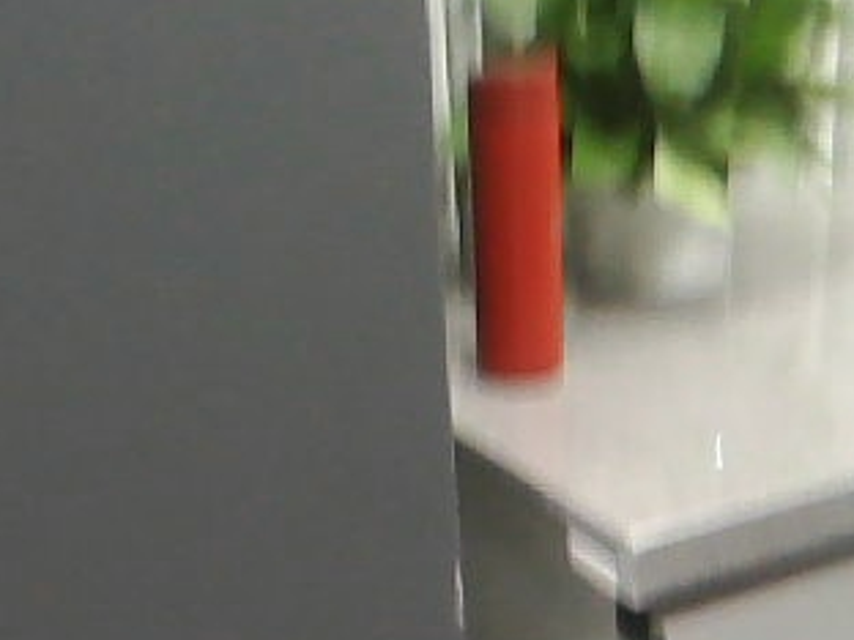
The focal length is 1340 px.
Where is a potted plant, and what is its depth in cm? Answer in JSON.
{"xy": [691, 28], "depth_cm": 106.3}
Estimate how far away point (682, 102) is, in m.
1.093
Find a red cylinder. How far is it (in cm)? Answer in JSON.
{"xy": [513, 97], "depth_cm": 98.3}
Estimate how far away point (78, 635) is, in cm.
57.1
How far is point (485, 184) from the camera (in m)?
1.016
